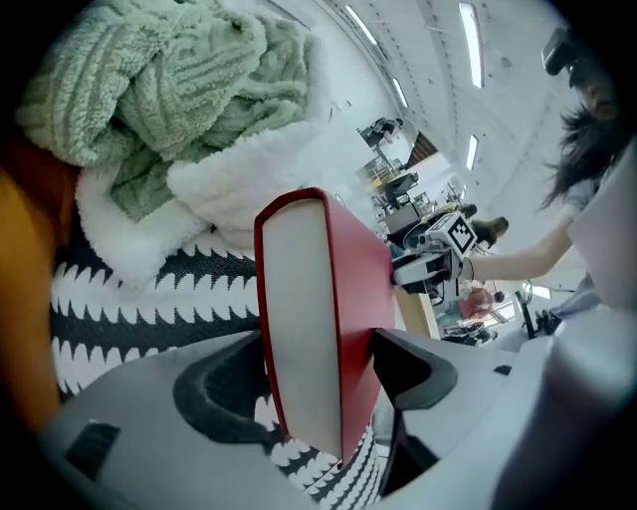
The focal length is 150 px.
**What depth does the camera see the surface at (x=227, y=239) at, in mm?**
169 mm

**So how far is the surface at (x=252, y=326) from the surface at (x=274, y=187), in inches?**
6.5 in

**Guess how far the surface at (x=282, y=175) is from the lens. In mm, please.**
163 mm

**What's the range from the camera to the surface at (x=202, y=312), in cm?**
12.5 cm

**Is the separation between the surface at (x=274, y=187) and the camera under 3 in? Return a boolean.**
false

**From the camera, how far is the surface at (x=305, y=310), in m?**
0.082 m

